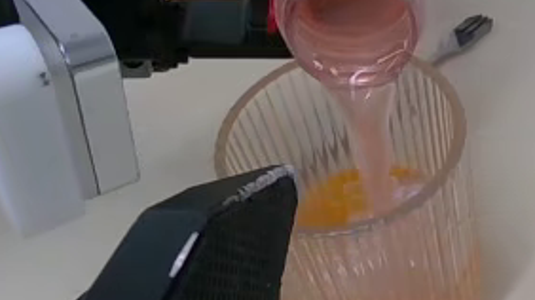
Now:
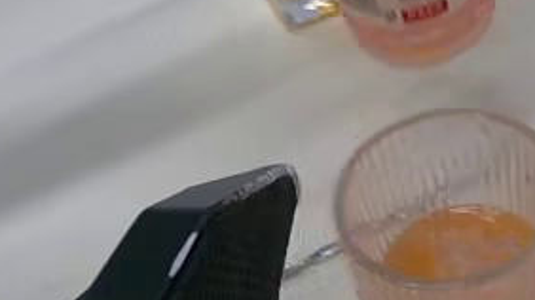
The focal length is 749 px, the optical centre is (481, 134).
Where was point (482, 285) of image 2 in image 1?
[402, 219]
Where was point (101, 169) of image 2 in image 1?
out of view
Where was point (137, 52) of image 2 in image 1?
out of view
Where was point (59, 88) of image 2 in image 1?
out of view
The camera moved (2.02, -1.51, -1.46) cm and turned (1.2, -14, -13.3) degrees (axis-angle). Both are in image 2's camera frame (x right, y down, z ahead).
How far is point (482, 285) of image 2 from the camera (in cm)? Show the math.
In image 1: (402, 219)
Lens distortion: small
Corrected for the turn = (402, 219) rotated by (-1.2, 14, 13.3) degrees = (565, 236)
Parallax in x = 565 - 482 = 83 px
Pixels from centre = 565 - 481 = 84 px
Depth = (focal length · move right - pixels from centre · move ahead) / parallax = (749 · 2.02 - 84 · (-1.46)) / 83 = (1512.98 - (-122.64)) / 83 = 1635.62 / 83 = 19.7 cm
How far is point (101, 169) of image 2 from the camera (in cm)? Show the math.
In image 1: out of view, so can't triangulate
Depth by eye ≈ 36.1 cm
